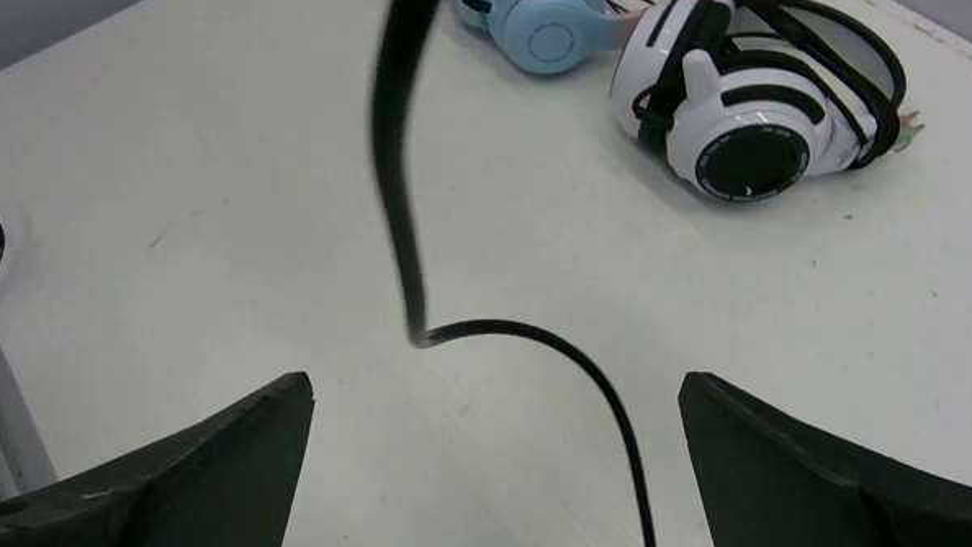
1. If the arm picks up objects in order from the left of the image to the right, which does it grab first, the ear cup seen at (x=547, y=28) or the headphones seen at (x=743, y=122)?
The ear cup
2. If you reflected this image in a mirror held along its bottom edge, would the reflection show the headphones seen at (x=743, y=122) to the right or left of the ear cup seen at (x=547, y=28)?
Right
